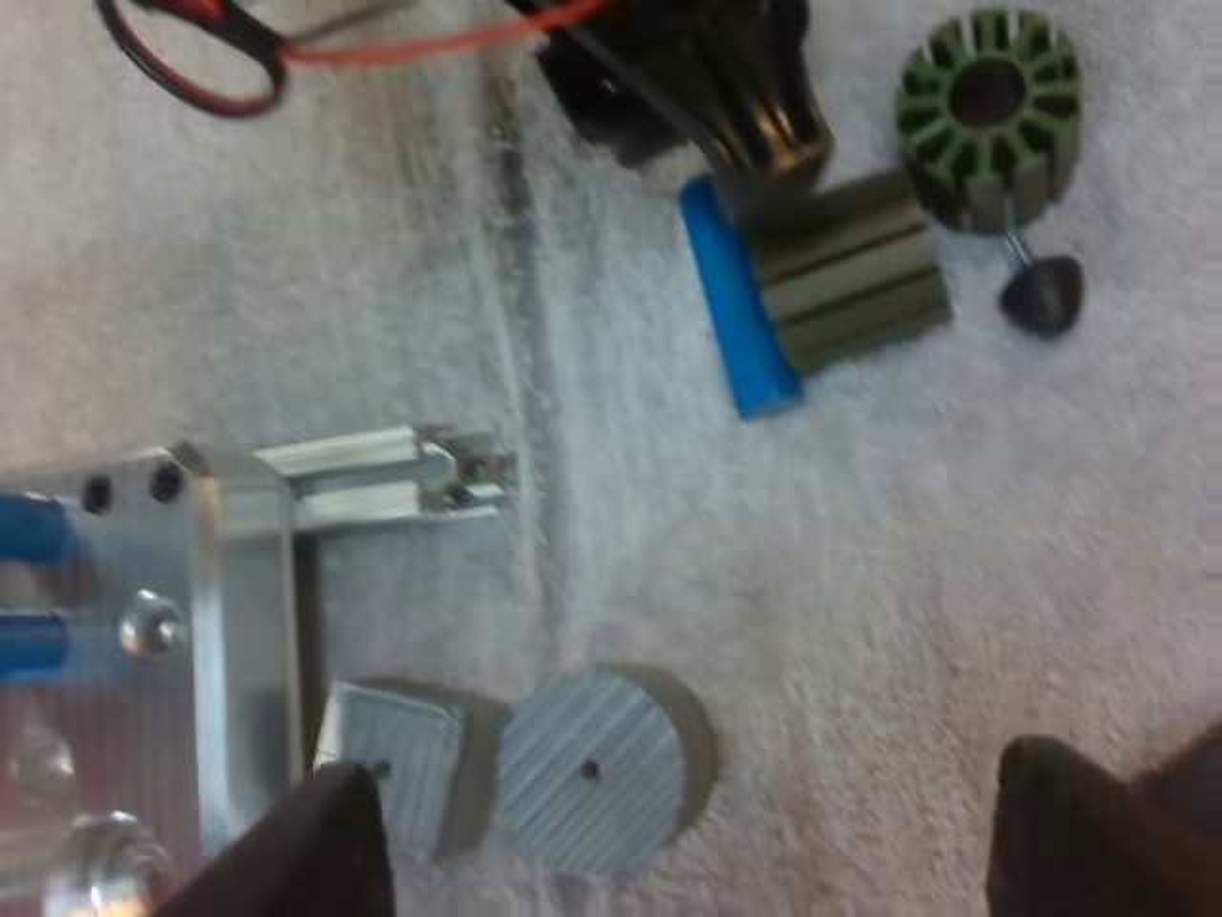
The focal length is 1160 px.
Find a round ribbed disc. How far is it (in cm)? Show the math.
Pixel: (608, 765)
Endpoints: (499, 772), (713, 772)
Size in the image = 713 - 499 = 214 px
Real size ≈ 5.3 cm
Distance from the camera = focal length · real size / size in the image = 1160 · 5.3 / 214 = 28.7 cm
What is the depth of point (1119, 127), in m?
0.29
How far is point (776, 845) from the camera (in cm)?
29.4
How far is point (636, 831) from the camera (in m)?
0.28
